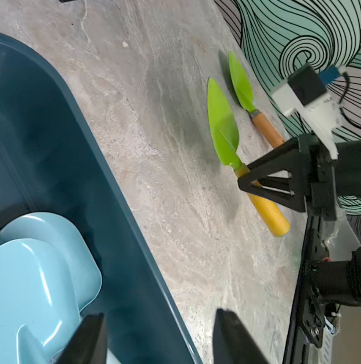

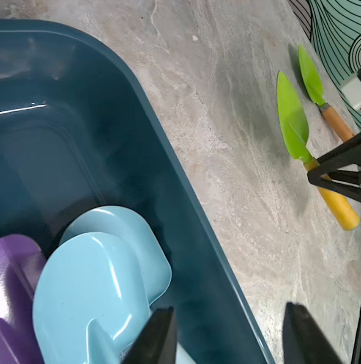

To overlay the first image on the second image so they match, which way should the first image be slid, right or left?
right

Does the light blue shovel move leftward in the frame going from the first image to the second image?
no

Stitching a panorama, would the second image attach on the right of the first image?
no

